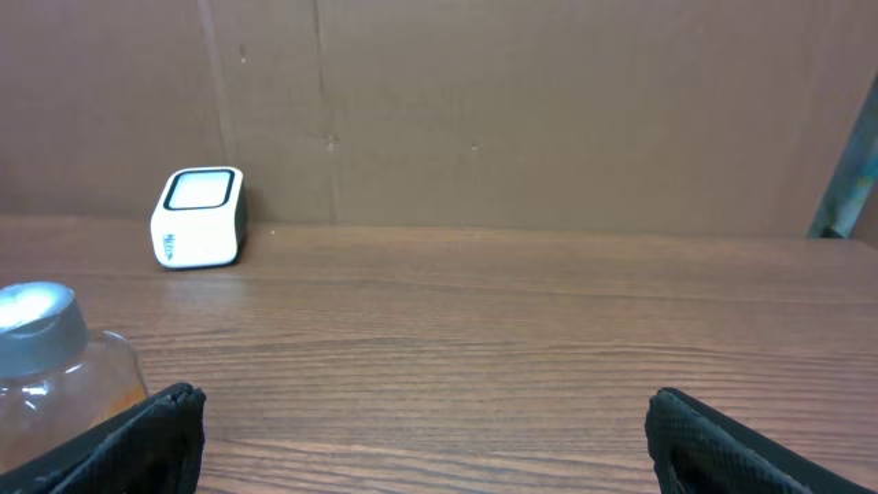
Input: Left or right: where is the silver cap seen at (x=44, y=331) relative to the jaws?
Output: left
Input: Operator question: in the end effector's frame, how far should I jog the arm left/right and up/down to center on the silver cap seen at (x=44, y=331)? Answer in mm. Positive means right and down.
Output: [-147, 27]
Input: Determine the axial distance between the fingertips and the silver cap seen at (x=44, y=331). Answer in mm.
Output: 64
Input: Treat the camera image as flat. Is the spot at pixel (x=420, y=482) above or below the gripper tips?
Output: below
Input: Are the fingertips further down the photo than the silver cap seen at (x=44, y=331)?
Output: yes
